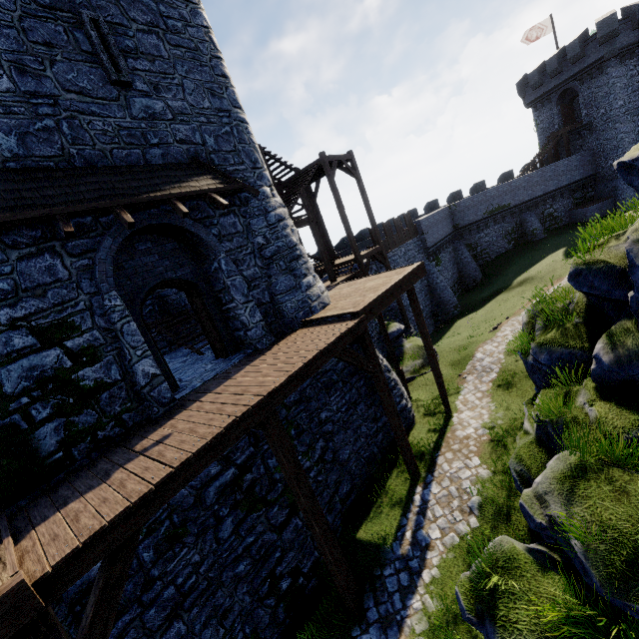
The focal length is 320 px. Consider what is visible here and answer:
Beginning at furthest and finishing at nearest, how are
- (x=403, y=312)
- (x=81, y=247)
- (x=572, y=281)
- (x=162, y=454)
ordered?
(x=403, y=312)
(x=572, y=281)
(x=81, y=247)
(x=162, y=454)

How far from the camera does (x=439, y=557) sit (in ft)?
25.9

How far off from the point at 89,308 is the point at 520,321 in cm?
1895

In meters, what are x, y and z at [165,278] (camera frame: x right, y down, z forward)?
(-4.20, -1.13, 8.70)

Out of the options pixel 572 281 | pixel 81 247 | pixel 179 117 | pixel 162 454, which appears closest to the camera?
pixel 162 454

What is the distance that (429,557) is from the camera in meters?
7.98

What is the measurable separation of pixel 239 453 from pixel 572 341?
897cm

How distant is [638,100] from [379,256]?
32358 mm

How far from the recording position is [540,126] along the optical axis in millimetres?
38406

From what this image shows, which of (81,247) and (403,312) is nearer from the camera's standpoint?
(81,247)

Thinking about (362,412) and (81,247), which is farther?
(362,412)

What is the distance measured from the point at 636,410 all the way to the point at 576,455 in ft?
4.81

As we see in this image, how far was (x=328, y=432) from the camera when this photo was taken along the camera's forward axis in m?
10.4

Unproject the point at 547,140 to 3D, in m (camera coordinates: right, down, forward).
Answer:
(25.24, -19.83, 35.34)

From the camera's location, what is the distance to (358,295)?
1116 cm

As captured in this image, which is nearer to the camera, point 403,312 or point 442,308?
point 403,312

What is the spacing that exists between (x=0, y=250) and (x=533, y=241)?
40769mm

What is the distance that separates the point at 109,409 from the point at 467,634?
338 inches

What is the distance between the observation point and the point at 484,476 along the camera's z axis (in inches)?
360

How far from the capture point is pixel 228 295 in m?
9.55

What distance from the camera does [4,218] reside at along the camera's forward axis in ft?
17.8

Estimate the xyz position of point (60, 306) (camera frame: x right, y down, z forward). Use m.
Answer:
(-5.20, -0.27, 6.41)

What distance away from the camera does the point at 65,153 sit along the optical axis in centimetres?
681
